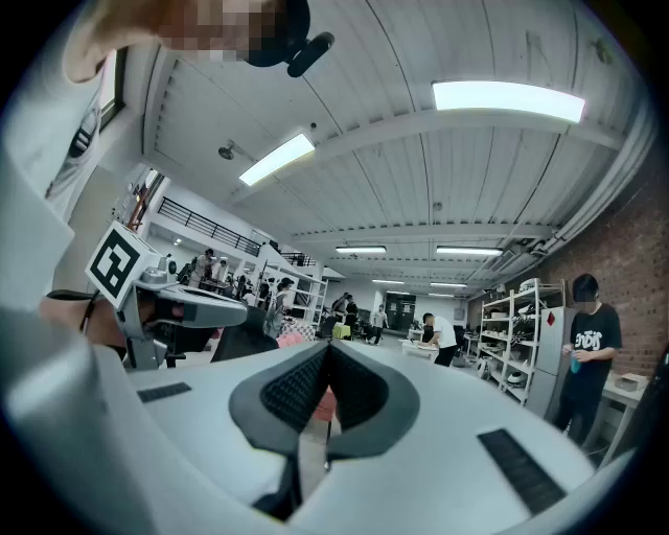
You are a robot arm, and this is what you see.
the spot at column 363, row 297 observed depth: 6.2 meters
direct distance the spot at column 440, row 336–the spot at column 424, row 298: 4.1 meters
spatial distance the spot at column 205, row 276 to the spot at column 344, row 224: 4.0 meters
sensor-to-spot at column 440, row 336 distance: 2.2 meters
